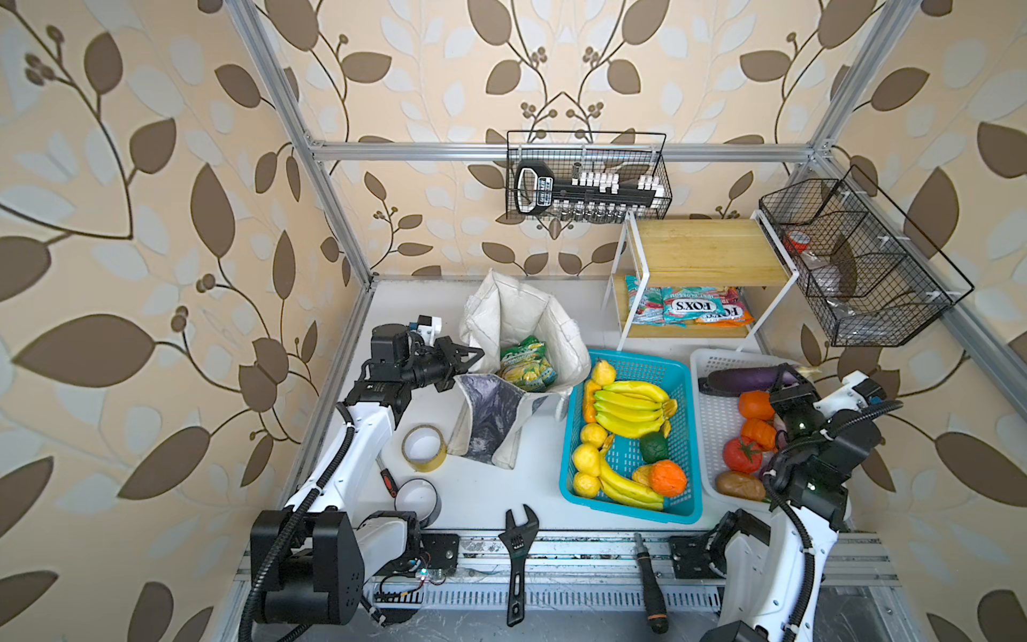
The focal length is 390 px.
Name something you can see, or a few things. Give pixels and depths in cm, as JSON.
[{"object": "white canvas tote bag", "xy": [536, 354], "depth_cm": 91.2}, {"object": "plastic bottle red cap", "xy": [819, 261], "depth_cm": 83.5}, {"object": "orange fruit", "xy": [667, 478], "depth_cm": 75.7}, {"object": "black tape roll", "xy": [425, 524], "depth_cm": 79.7}, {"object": "orange mango", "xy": [590, 386], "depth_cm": 93.9}, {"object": "black adjustable wrench", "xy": [516, 539], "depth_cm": 76.3}]
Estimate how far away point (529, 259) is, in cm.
121.7
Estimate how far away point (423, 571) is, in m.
0.729
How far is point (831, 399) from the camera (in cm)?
63.0
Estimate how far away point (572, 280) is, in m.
1.269
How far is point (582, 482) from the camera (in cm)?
79.5
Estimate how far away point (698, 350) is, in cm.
93.5
